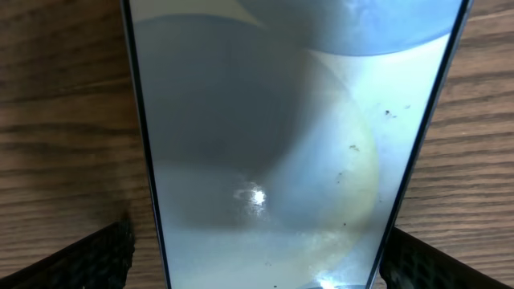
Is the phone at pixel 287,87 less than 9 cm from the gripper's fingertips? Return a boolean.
true
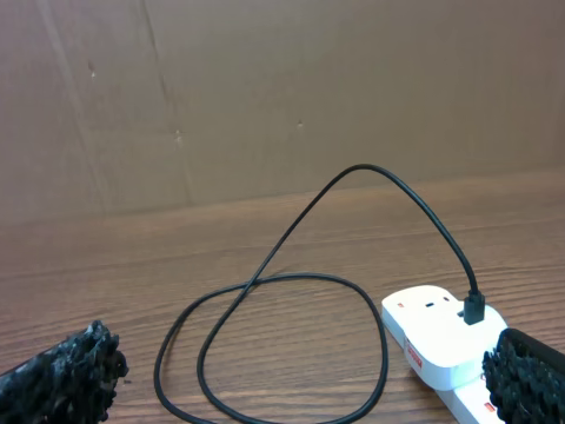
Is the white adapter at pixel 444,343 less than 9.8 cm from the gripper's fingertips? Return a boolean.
false
